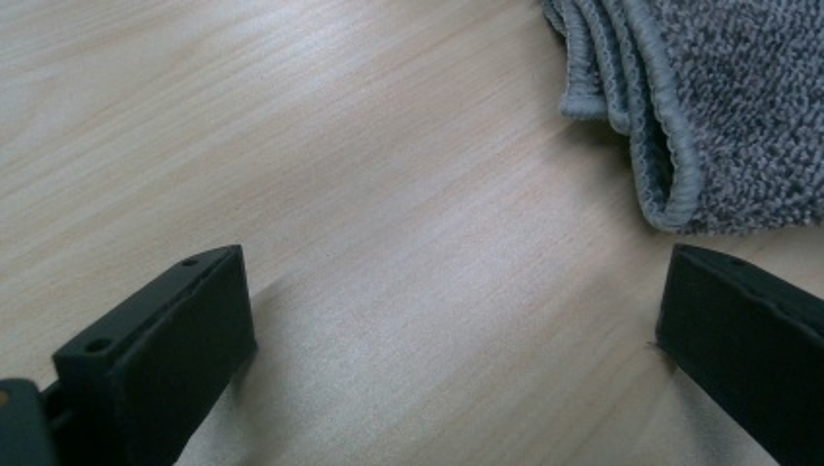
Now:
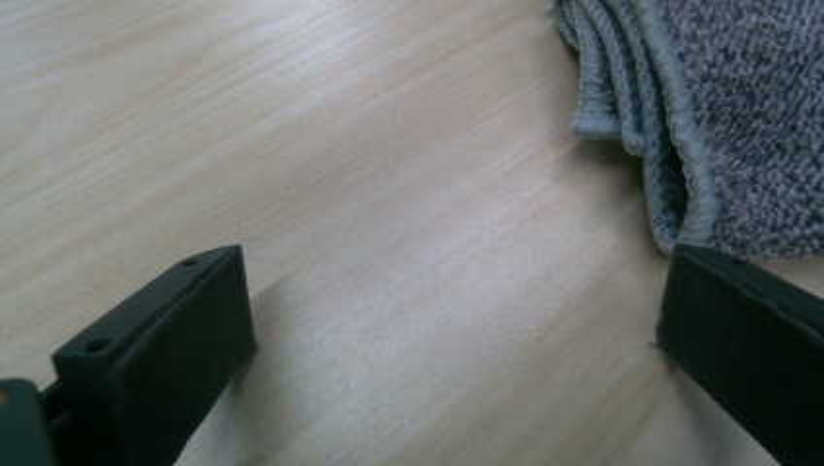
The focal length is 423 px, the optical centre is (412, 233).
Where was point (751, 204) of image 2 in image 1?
[734, 177]
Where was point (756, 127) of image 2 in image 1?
[737, 103]
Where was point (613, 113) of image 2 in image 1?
[599, 94]
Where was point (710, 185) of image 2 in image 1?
[694, 158]
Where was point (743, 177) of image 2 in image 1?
[726, 152]
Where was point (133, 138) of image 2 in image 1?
[129, 128]
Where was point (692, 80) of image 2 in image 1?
[675, 59]
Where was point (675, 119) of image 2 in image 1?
[659, 96]
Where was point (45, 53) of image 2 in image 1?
[40, 46]
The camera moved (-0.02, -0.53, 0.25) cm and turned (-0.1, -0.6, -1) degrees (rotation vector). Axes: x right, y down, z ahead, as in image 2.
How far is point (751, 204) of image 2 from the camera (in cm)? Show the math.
Same point in image 1: (734, 177)
Lens distortion: small
Corrected for the turn = (734, 177) rotated by (0.1, 0.6, 1) degrees = (742, 182)
Disparity in y = 182 - 204 = -22 px
Pixels from centre = 182 - 233 = -51 px
Depth = (focal length * move down - pixels from centre * move ahead) / disparity = (423 * (-0.53) - (-51) * 0.25) / (-22) = (-224.19 - (-12.75)) / (-22) = -211.44 / (-22) = 9.6 cm
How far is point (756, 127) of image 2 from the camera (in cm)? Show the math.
Same point in image 1: (737, 103)
Lens distortion: small
Corrected for the turn = (737, 103) rotated by (0.1, 0.6, 1) degrees = (747, 107)
Disparity in y = 107 - 127 = -20 px
Pixels from centre = 107 - 233 = -126 px
Depth = (focal length * move down - pixels from centre * move ahead) / disparity = (423 * (-0.53) - (-126) * 0.25) / (-20) = (-224.19 - (-31.5)) / (-20) = -192.69 / (-20) = 9.6 cm
